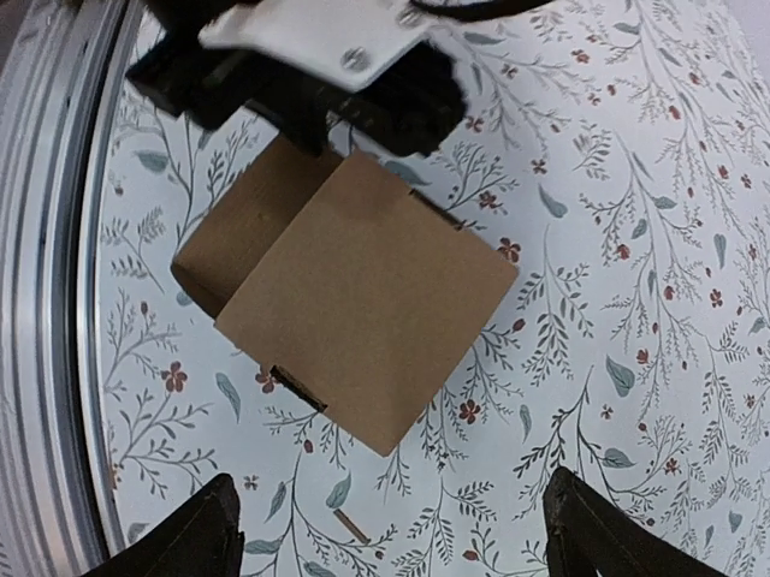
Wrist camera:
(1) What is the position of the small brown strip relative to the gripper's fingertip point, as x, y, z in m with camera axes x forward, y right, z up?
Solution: [0.134, -0.030, -0.090]
